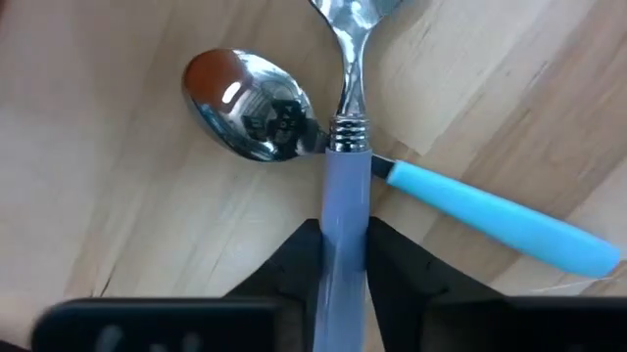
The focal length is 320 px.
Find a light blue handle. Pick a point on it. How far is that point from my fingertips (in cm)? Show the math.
Where the fingertips would meet: at (345, 234), depth ≈ 11.0 cm
Light blue handle: at (550, 240), depth ≈ 10.3 cm
Forward = object depth - fingertip depth = 10.3 - 11.0 = -0.7 cm
Right of the fingertips ≈ 6.7 cm
Down from the fingertips ≈ 0.1 cm
Straight-line distance = sqrt(forward^2 + right^2 + down^2) = sqrt((-0.7)^2 + 6.7^2 + 0.1^2) = 6.7 cm
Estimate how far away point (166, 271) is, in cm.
12.7
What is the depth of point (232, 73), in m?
0.093
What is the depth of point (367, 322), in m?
0.133
